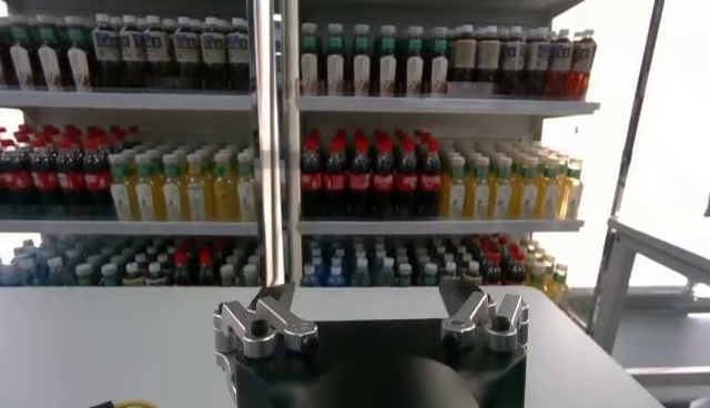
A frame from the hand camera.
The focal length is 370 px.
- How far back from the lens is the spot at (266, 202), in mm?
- approximately 961 millimeters
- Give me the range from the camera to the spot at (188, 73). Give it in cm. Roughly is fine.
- approximately 102 centimeters
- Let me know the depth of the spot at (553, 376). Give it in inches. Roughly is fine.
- approximately 16 inches
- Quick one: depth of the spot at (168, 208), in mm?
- approximately 1065 millimeters
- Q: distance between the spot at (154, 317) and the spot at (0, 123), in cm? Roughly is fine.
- approximately 142 centimeters
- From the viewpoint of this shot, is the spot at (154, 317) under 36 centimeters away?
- no
